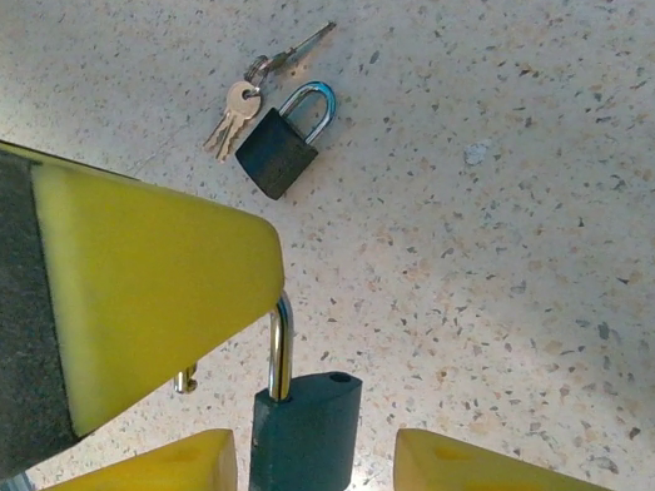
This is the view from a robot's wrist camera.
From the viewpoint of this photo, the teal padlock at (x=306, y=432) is 8.6 cm away.
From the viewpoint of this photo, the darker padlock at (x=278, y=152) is 21.0 cm away.
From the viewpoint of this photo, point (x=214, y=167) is 24.5 cm away.
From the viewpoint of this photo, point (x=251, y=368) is 21.0 cm away.
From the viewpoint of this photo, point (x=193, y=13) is 27.7 cm away.
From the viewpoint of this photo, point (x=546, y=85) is 17.2 cm away.
